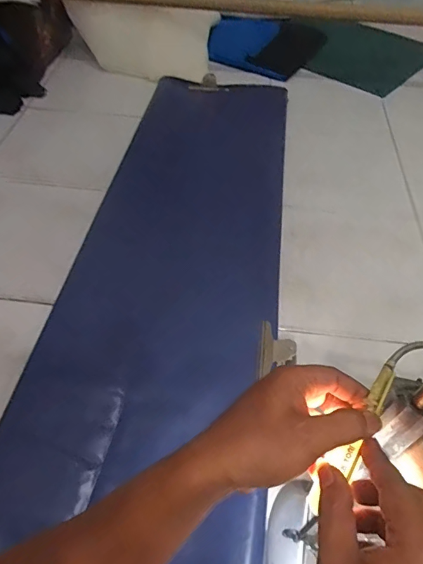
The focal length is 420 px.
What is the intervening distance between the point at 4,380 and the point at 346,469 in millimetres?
677

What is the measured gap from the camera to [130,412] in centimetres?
73.2

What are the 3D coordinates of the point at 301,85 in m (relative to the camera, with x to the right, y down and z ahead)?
(0.320, -0.697, 1.572)

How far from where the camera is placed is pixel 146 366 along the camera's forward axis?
0.745m

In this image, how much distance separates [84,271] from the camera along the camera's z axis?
2.900ft

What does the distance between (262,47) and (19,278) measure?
1.277 m

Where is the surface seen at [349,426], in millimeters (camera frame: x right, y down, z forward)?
(90, 95, 272)

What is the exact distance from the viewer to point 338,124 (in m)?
1.437

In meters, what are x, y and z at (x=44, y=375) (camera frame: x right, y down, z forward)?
(-0.288, 0.162, 0.714)

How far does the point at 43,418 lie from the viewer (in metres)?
0.665

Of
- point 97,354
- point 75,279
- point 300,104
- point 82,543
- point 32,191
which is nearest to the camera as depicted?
point 82,543

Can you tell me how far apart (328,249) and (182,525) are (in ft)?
2.685

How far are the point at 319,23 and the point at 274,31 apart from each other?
0.177 metres

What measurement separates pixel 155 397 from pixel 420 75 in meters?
1.645

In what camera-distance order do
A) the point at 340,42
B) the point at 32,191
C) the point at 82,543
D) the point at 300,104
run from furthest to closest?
the point at 340,42 → the point at 300,104 → the point at 32,191 → the point at 82,543

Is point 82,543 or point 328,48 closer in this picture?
point 82,543

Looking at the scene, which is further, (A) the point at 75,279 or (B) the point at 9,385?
(A) the point at 75,279

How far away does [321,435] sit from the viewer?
0.266m

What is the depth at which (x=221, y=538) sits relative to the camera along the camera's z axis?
0.565m

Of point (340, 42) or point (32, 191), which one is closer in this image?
point (32, 191)

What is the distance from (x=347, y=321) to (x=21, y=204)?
2.894ft

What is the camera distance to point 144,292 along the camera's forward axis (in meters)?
0.824

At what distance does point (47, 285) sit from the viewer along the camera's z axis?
1.355 meters
